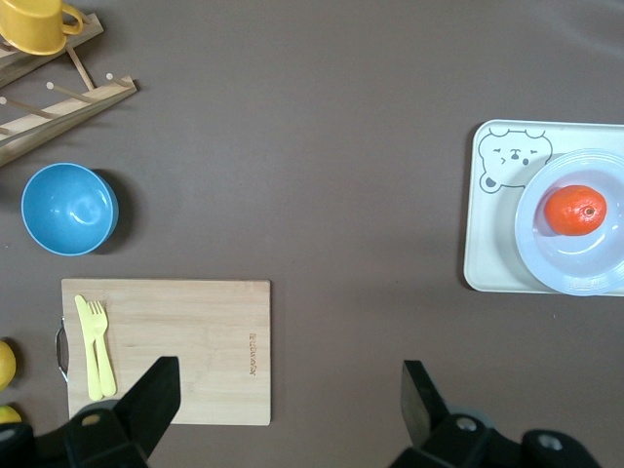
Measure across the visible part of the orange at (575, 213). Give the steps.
Real span: about 7.3 cm
Edge pixels: (575, 185), (575, 235)
Span in the image = 235 - 185 = 50 px
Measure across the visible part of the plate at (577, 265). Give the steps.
Real span: about 21.9 cm
Edge pixels: (569, 153), (569, 293)
Span in the image = 293 - 153 = 140 px
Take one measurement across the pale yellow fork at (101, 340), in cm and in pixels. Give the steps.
Real span: about 15.4 cm
Edge pixels: (96, 301), (110, 395)
Span in the image = sqrt((110 - 96)^2 + (395 - 301)^2) = 95 px
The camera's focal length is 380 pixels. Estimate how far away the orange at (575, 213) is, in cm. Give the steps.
Distance = focal length * real span / span in the image = 380 * 7.3 / 50 = 55.5 cm
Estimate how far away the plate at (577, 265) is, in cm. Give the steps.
Distance = focal length * real span / span in the image = 380 * 21.9 / 140 = 59.4 cm
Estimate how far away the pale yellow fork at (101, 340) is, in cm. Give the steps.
Distance = focal length * real span / span in the image = 380 * 15.4 / 95 = 61.6 cm
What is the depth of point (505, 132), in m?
0.580
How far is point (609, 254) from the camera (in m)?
0.595
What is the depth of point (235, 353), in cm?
60.2
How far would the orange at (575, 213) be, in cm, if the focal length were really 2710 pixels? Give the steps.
Distance = focal length * real span / span in the image = 2710 * 7.3 / 50 = 395.7 cm
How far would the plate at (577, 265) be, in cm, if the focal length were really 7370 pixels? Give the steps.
Distance = focal length * real span / span in the image = 7370 * 21.9 / 140 = 1152.9 cm
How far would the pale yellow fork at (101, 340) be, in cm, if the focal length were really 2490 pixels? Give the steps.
Distance = focal length * real span / span in the image = 2490 * 15.4 / 95 = 403.6 cm
